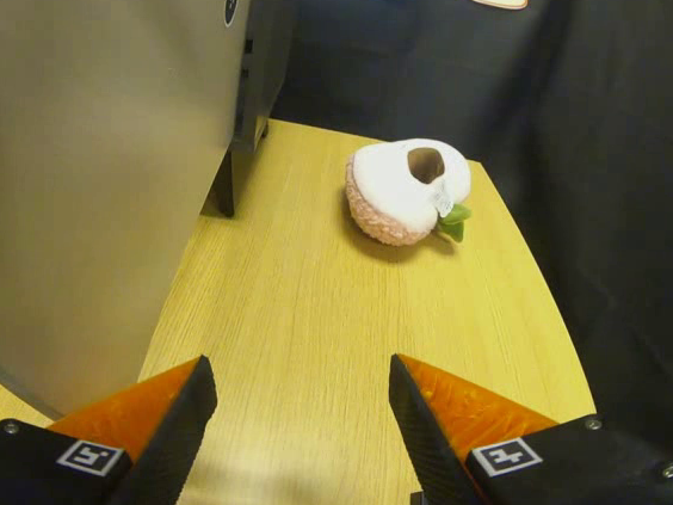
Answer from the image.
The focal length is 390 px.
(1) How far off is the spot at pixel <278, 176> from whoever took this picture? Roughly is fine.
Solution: 55 cm
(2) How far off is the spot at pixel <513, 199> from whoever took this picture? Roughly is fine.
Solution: 86 cm
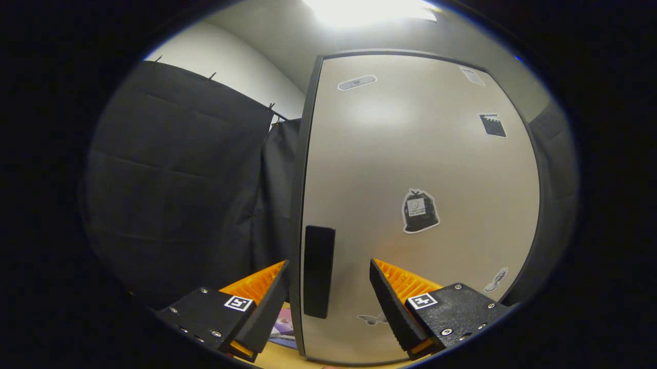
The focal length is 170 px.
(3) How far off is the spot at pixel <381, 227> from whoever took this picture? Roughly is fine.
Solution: 17 cm
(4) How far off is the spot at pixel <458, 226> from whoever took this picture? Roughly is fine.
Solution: 14 cm
